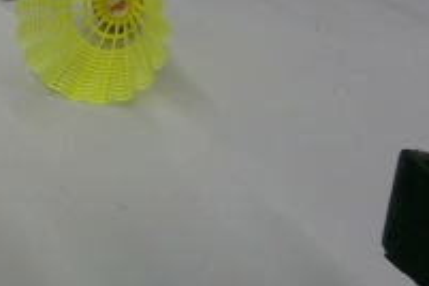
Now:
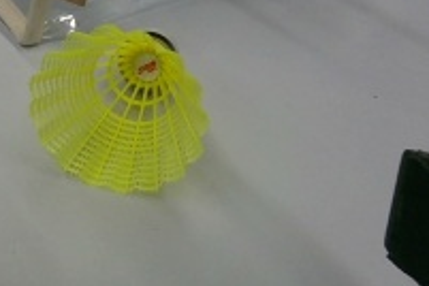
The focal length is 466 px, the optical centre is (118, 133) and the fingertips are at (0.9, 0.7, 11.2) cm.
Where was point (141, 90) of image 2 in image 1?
[113, 26]
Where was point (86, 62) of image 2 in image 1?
out of view
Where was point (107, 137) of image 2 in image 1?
[85, 63]
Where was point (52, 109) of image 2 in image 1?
[36, 35]
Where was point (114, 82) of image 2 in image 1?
[88, 18]
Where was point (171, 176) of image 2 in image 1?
[142, 85]
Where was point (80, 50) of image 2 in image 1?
out of view
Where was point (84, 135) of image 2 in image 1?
[64, 60]
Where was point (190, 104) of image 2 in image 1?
[155, 20]
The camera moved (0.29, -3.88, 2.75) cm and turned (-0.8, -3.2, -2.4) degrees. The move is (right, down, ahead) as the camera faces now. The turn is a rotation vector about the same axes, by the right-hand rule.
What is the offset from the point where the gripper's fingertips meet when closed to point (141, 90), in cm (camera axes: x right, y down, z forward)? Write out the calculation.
Match in image 1: (113, 26)
Lens distortion: small
Corrected for the turn = (113, 26) rotated by (0.8, 3.2, 2.4) degrees = (144, 19)
Parallax in y = 19 - 90 = -71 px
Pixels from centre = 19 - 133 = -114 px
Depth = (focal length * move down - pixels from centre * move ahead) / parallax = (466 * (-3.88) - (-114) * 2.75) / (-71) = (-1808.08 - (-313.5)) / (-71) = -1494.58 / (-71) = 21.1 cm
Right of the camera = (x - centre x) * depth / focal length = (141 - 118) * 21.1 / 466 = 1.0 cm
Down from the camera = (y - centre y) * depth / focal length = (90 - 133) * 21.1 / 466 = -1.9 cm
Offset = (right, down, depth) - fingertips = (1.0, -1.9, 21.1) - (0.9, 0.7, 11.2) = (0.1, -2.6, 9.9) cm
Would the fingertips close on that exact spot? no
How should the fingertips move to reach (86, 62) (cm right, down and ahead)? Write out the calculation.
Match in image 1: out of view, so can't triangulate
Depth by eye ≈ 18.3 cm
Right of the camera = (x - centre x) * depth / focal length = (86 - 118) * 18.3 / 466 = -1.3 cm
Down from the camera = (y - centre y) * depth / focal length = (62 - 133) * 18.3 / 466 = -2.8 cm
Offset = (right, down, depth) - fingertips = (-1.3, -2.8, 18.3) - (0.9, 0.7, 11.2) = (-2.2, -3.5, 7.1) cm
Would the fingertips close on that exact spot? no
